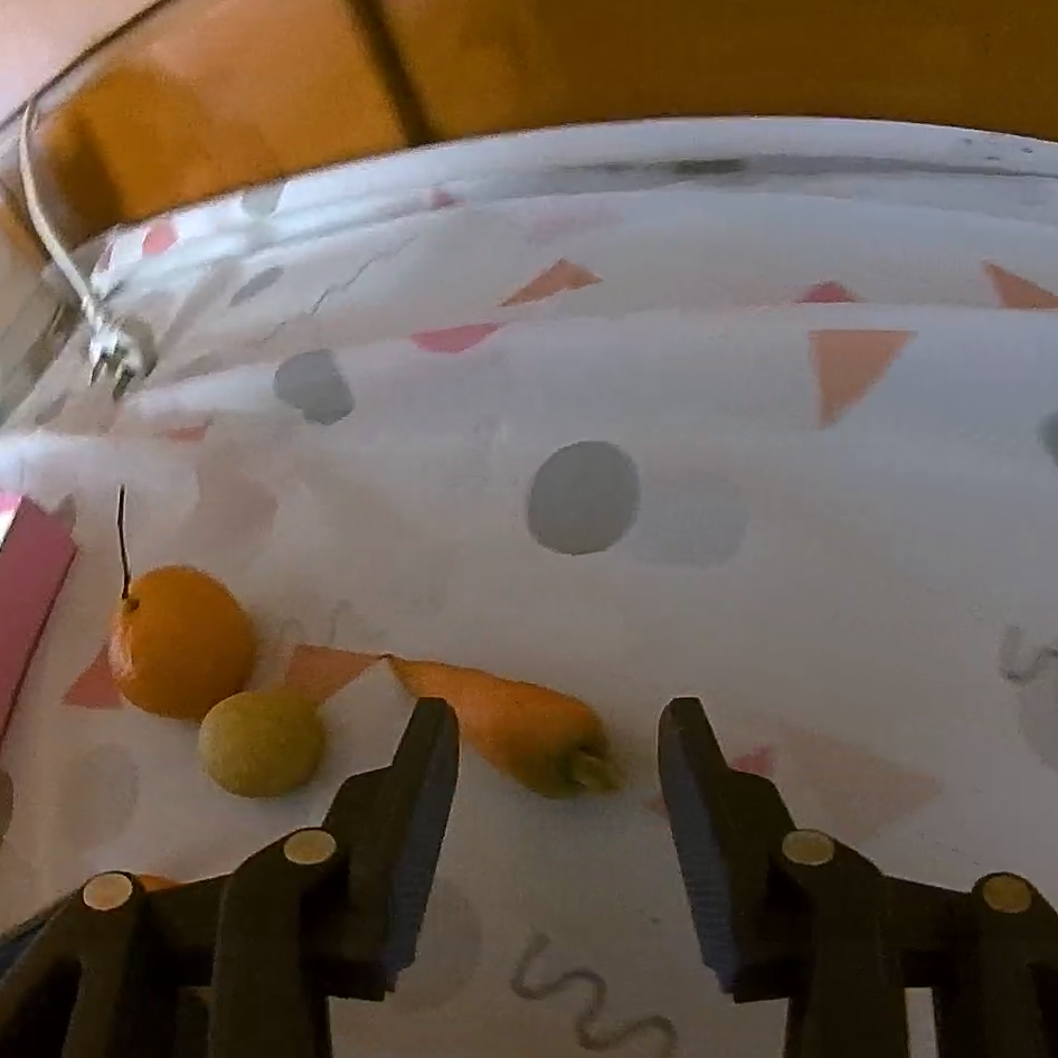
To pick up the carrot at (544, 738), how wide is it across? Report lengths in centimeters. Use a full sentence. A grasp on the carrot at (544, 738) requires a jaw opening of about 1.7 cm.
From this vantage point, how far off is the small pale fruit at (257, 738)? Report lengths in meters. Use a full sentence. Measured from the camera, the small pale fruit at (257, 738) is 0.135 m away.
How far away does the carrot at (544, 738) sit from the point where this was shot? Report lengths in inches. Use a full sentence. The carrot at (544, 738) is at a depth of 4.8 in.
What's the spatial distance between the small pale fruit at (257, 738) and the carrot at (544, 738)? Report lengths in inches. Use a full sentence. The distance of the small pale fruit at (257, 738) from the carrot at (544, 738) is about 2.5 in.
